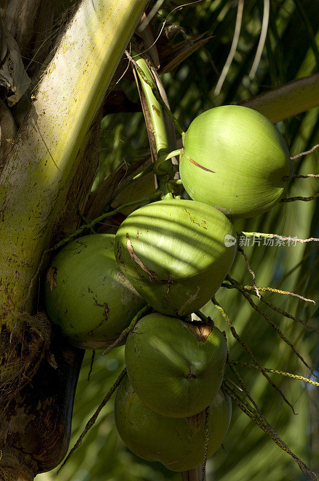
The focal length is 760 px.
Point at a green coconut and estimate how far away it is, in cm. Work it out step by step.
Position in the image: (176, 253)
Endpoints: (116, 253), (235, 253)
Size in pixels = 235 − 116 = 119 px
Physical size ≈ 19.8 cm
Distance from the camera = focal length × physical size ÷ size in pixels = 760 × 19.8 ÷ 119 = 126.5 cm
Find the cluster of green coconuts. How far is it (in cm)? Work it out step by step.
Position in the image: (172, 286)
Endpoints: (130, 448), (226, 106)
Size in pixels = √((226 − 130)² + (448 − 106)²) = 355 px
Physical size ≈ 61.5 cm
Distance from the camera = focal length × physical size ÷ size in pixels = 760 × 61.5 ÷ 355 = 131.7 cm
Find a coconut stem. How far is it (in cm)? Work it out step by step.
Position in the image: (158, 126)
Endpoints: (139, 55), (171, 193)
Size in pixels = √((171 − 139)² + (193 − 55)²) = 142 px
Physical size ≈ 28.5 cm
Distance from the camera = focal length × physical size ÷ size in pixels = 760 × 28.5 ÷ 142 = 152.5 cm
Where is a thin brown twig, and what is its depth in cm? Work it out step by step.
Position in the image: (249, 350)
Endpoints: (211, 299), (293, 412)
Size in pixels = √((293 − 211)² + (412 − 299)²) = 140 px
Physical size ≈ 25.2 cm
Distance from the camera = focal length × physical size ÷ size in pixels = 760 × 25.2 ÷ 140 = 136.8 cm
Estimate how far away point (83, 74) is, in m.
1.366
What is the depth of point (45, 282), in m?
1.406
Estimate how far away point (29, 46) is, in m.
1.520
